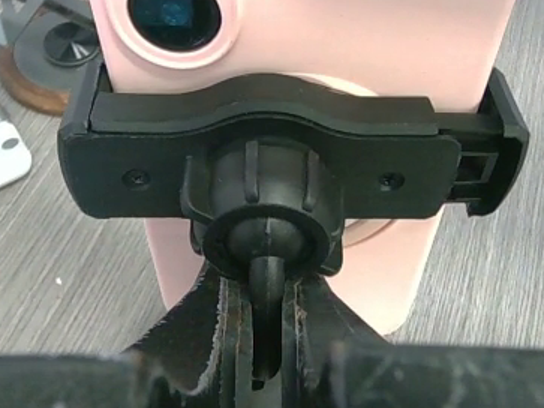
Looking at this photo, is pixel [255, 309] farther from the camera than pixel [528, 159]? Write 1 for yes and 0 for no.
0
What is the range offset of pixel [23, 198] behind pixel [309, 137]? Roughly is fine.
21 cm
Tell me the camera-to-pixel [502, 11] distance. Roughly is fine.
10 cm
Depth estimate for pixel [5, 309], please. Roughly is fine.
29 cm
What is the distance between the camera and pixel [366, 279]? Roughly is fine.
16 cm
